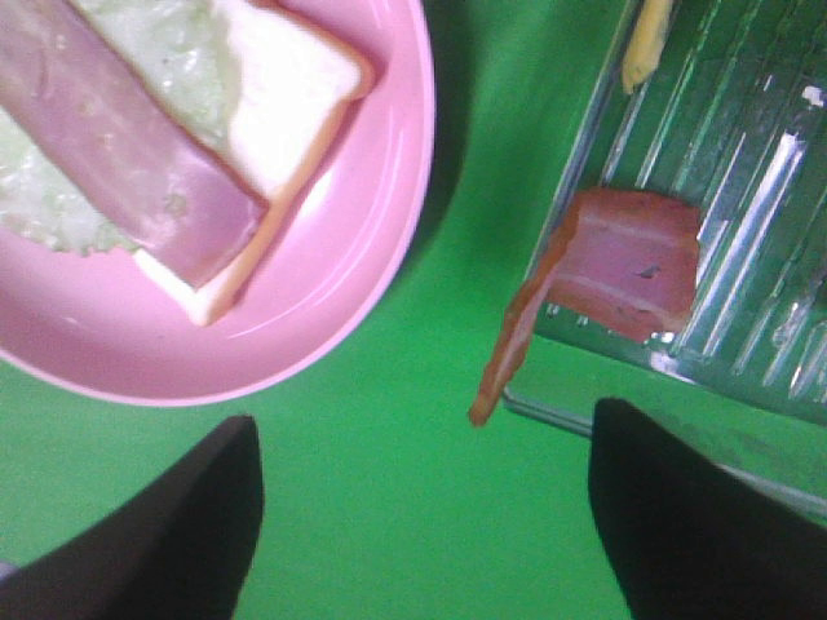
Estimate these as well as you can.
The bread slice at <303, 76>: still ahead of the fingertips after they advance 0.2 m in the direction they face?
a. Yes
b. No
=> b. No
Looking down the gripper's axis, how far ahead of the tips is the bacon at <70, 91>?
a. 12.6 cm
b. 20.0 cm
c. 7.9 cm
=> a. 12.6 cm
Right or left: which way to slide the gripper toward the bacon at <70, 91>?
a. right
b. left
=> b. left
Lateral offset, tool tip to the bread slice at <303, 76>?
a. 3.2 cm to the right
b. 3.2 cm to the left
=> b. 3.2 cm to the left
